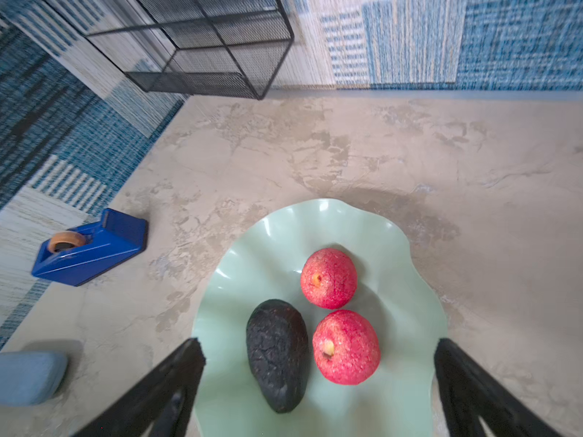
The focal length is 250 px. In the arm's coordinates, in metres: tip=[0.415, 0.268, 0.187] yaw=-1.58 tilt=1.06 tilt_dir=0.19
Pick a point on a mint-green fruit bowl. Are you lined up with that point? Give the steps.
Mint-green fruit bowl: pixel (386, 405)
Spot straight below the gripper: (368, 367)
Offset right in the picture ≈ 0.009 m
Offset up in the picture ≈ -0.024 m
Picture right, in the arm's axes = (cos(yaw), sin(yaw)) = (cos(-1.58), sin(-1.58)) = (-0.009, -1.000)
Picture up, in the arm's axes = (-sin(yaw), cos(yaw)) = (1.000, -0.009)
Move = offset right × picture right + offset up × picture up = 0.009 × (-0.009, -1.000) + (-0.024) × (1.000, -0.009) = (-0.024, -0.009) m
New position = tip + move = (0.415, 0.268) + (-0.024, -0.009) = (0.391, 0.259) m
Length of the move = √((-0.024)² + (-0.009)²) = 0.026 m
Lined up (within 0.02 m)? 0.026 ≥ 0.02, so no
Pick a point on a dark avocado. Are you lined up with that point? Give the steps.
Dark avocado: pixel (277, 333)
Spot straight below the gripper: (368, 367)
Offset right in the picture ≈ -0.076 m
Offset up in the picture ≈ 0.026 m
Picture right, in the arm's axes = (cos(yaw), sin(yaw)) = (cos(-1.58), sin(-1.58)) = (-0.009, -1.000)
Picture up, in the arm's axes = (-sin(yaw), cos(yaw)) = (1.000, -0.009)
Move = offset right × picture right + offset up × picture up = -0.076 × (-0.009, -1.000) + 0.026 × (1.000, -0.009) = (0.027, 0.076) m
New position = tip + move = (0.415, 0.268) + (0.027, 0.076) = (0.442, 0.344) m
Length of the move = √(0.027² + 0.076²) = 0.081 m
Lined up (within 0.02 m)? 0.081 ≥ 0.02, so no
